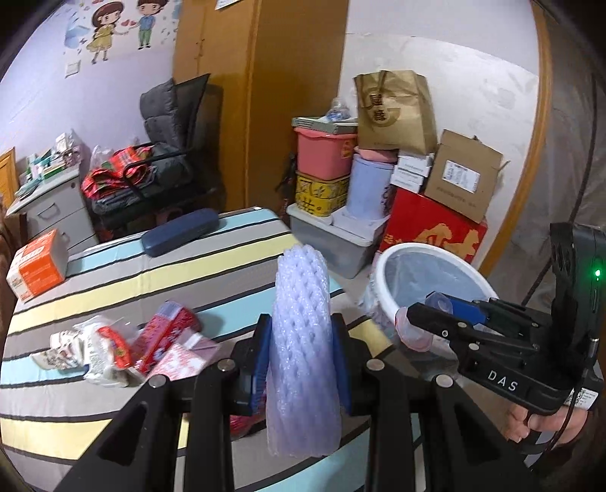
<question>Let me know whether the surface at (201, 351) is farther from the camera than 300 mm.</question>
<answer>no</answer>
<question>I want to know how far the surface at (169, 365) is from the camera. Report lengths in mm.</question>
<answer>148 mm</answer>
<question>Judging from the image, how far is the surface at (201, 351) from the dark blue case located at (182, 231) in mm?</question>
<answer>243 mm</answer>
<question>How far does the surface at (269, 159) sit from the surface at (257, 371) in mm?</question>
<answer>923 mm</answer>
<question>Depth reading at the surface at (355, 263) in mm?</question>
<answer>995 mm</answer>
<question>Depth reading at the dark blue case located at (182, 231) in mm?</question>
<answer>344 mm</answer>
